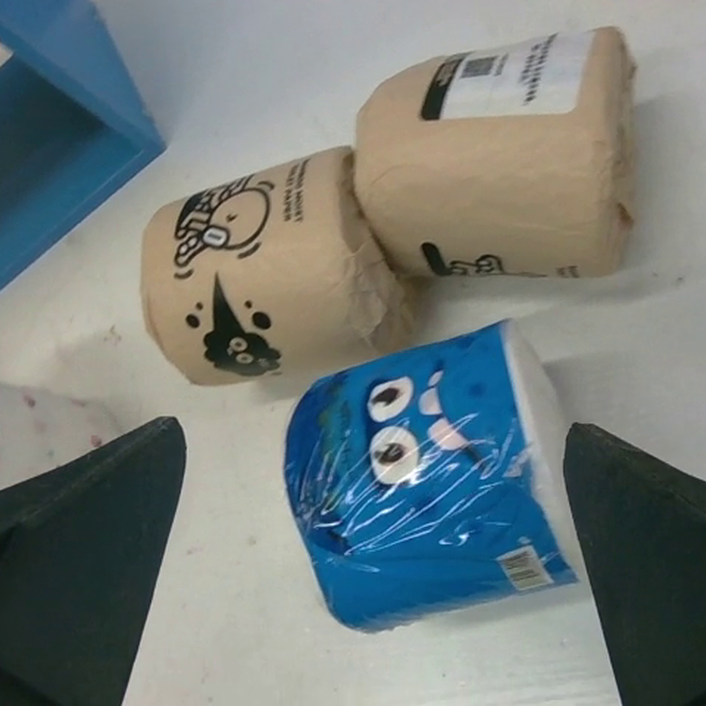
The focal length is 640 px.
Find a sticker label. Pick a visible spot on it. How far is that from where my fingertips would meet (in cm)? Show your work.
Where the fingertips would meet: pixel (372, 430), depth ≈ 14.9 cm
Sticker label: pixel (516, 80), depth ≈ 26.8 cm
Ahead = object depth − fingertip depth = 26.8 − 14.9 = 11.9 cm
Right of the fingertips ≈ 5.9 cm
Down from the fingertips ≈ -13.3 cm
Distance = √(ahead² + right² + down²) = √(11.9² + 5.9² + (-13.3)²) = 18.8 cm
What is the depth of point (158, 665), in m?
0.374
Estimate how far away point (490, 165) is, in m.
0.266
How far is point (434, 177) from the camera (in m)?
0.277
